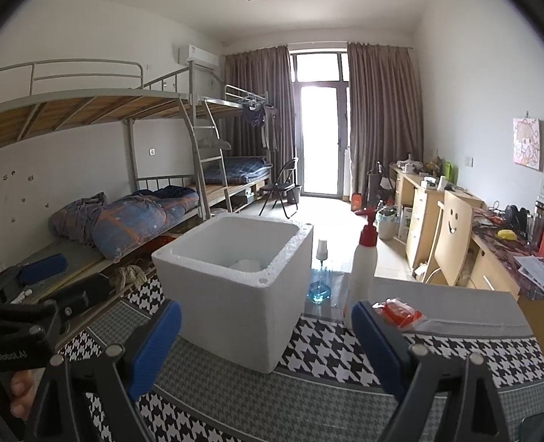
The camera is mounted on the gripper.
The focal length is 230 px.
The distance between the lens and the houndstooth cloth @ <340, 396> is 0.22 m.
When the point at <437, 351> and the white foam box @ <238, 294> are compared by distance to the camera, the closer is the white foam box @ <238, 294>.
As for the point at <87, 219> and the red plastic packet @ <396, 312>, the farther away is the point at <87, 219>.
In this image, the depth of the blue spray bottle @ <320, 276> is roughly 0.40 m.
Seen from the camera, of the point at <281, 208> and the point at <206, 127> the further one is the point at <281, 208>.
